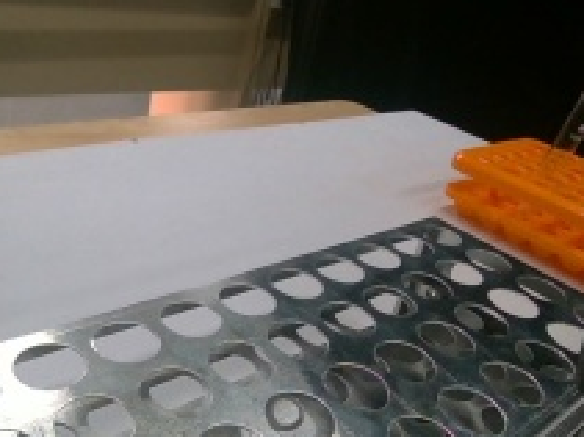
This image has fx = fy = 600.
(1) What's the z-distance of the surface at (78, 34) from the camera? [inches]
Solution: 63.3 in.
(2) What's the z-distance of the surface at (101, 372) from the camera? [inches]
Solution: 6.1 in.
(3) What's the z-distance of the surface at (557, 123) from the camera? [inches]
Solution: 49.4 in.
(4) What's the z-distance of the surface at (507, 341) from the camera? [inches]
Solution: 8.4 in.
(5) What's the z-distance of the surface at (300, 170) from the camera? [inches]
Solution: 20.6 in.
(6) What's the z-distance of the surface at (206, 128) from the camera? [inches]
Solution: 24.6 in.
